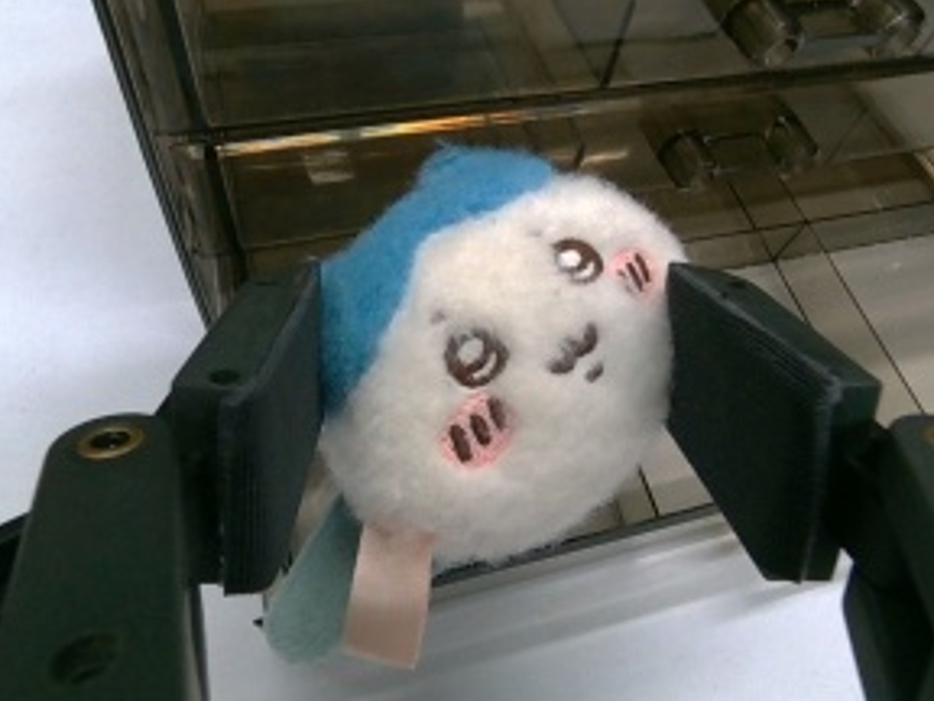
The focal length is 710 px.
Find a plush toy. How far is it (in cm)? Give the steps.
Position in the image: (497, 335)
Edges: (325, 393), (645, 444)
Size in pixels = √((645 - 325)² + (444 - 393)²) = 324 px
Physical size ≈ 4.2 cm
Distance = focal length · physical size / size in pixels = 710 · 4.2 / 324 = 9.2 cm
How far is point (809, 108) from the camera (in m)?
0.152
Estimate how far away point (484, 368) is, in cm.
8.4
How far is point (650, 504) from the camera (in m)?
0.164
